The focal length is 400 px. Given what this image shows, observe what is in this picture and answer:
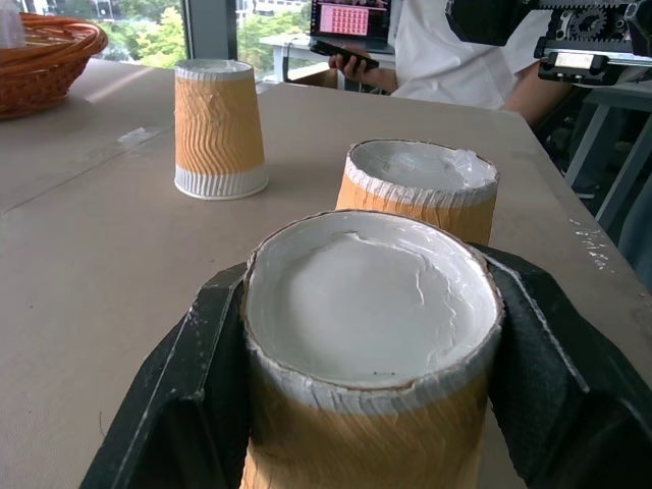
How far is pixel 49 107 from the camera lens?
17.14 inches

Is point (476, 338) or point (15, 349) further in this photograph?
point (15, 349)

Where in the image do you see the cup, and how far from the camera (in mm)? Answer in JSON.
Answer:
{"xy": [372, 337], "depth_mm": 73}

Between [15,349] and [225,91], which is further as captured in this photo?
[225,91]

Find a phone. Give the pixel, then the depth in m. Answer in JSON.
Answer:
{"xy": [344, 54], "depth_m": 0.888}

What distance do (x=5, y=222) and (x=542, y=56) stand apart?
336 millimetres

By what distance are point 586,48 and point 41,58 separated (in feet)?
1.40

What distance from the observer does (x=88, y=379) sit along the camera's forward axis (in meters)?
0.15

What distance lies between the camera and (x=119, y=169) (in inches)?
12.70

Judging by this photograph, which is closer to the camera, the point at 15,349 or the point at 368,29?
the point at 15,349

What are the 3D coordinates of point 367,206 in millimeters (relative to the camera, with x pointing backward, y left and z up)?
(-135, -14, 14)

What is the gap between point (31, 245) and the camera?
22.7 centimetres

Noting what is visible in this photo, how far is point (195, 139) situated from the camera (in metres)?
0.28

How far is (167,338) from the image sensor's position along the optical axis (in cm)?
6.7

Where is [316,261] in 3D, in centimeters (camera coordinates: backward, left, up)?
(-9.0, 0.2, -0.3)

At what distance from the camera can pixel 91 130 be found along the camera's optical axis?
39.1 cm

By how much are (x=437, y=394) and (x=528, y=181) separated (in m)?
0.36

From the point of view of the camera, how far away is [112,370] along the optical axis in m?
0.16
